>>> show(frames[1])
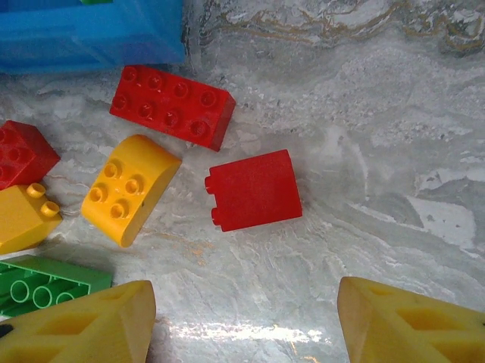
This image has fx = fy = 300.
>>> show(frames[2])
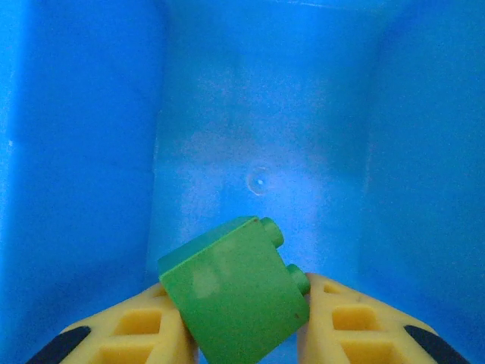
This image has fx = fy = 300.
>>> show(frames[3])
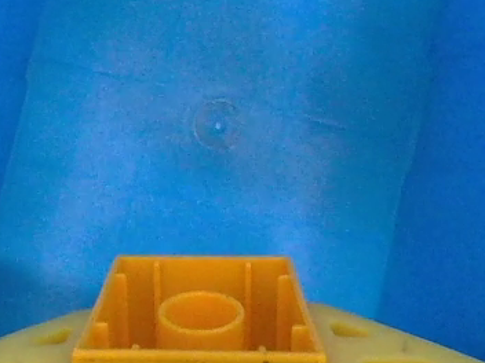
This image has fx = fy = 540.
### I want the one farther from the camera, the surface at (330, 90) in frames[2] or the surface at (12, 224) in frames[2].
surface at (330, 90) in frames[2]

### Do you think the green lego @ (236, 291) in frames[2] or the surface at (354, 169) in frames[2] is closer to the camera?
green lego @ (236, 291) in frames[2]

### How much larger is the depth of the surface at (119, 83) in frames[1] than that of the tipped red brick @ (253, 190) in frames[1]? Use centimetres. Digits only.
2.9

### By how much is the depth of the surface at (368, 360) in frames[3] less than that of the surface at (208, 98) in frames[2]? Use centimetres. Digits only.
10.0

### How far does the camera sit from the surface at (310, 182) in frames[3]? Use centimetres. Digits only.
17.6

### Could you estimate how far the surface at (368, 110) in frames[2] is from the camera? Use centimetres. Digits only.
17.8

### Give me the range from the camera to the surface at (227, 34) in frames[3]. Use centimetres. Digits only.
17.2

